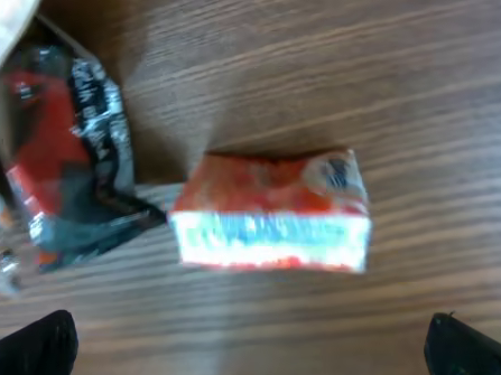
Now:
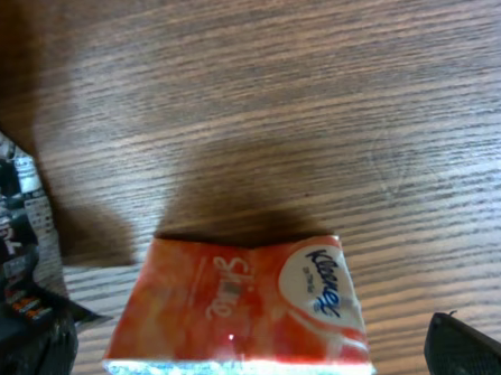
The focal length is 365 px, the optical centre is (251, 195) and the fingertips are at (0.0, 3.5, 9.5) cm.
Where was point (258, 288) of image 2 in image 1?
[284, 178]
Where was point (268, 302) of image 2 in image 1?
[291, 184]
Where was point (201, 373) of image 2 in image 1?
[236, 221]
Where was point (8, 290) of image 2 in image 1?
[99, 187]
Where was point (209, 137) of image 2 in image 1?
[246, 65]
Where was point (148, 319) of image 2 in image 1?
[201, 192]
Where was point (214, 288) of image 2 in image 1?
[250, 178]
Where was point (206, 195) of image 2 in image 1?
[245, 115]
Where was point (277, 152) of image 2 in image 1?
[300, 76]
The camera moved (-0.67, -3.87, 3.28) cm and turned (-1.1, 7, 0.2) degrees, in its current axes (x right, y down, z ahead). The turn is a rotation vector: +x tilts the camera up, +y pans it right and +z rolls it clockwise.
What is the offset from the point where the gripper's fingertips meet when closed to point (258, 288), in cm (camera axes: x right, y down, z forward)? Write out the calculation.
Match in image 1: (284, 178)
Lens distortion: small
Corrected for the turn = (284, 178) rotated by (1.1, -7, -0.2) degrees = (239, 171)
Disparity in y = 171 − 288 = -117 px
Pixels from centre = 171 − 195 = -24 px
Depth = (focal length × move down − pixels from centre × move ahead) / disparity = (365 × (-3.87) − (-24) × 3.28) / (-117) = (-1412.55 − (-78.72)) / (-117) = -1333.83 / (-117) = 11.4 cm
Right of the camera = (x − centre x) × depth / focal length = (258 − 251) × 11.4 / 365 = 0.2 cm
Down from the camera = (y − centre y) × depth / focal length = (288 − 195) × 11.4 / 365 = 2.9 cm
Offset = (right, down, depth) − fingertips = (0.2, 2.9, 11.4) − (0.0, 3.5, 9.5) = (0.2, -0.6, 1.9) cm
If I closed now, would that point be between the fingertips? no
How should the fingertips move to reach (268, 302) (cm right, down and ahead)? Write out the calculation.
Match in image 1: (291, 184)
Lens distortion: small
Corrected for the turn = (291, 184) rotated by (1.1, -7, -0.2) degrees = (246, 177)
Disparity in y = 177 − 302 = -125 px
Pixels from centre = 177 − 195 = -18 px
Depth = (focal length × move down − pixels from centre × move ahead) / disparity = (365 × (-3.87) − (-18) × 3.28) / (-125) = (-1412.55 − (-59.04)) / (-125) = -1353.51 / (-125) = 10.8 cm
Right of the camera = (x − centre x) × depth / focal length = (268 − 251) × 10.8 / 365 = 0.5 cm
Down from the camera = (y − centre y) × depth / focal length = (302 − 195) × 10.8 / 365 = 3.2 cm
Offset = (right, down, depth) − fingertips = (0.5, 3.2, 10.8) − (0.0, 3.5, 9.5) = (0.5, -0.3, 1.3) cm
If I closed now, would that point be between the fingertips? maybe
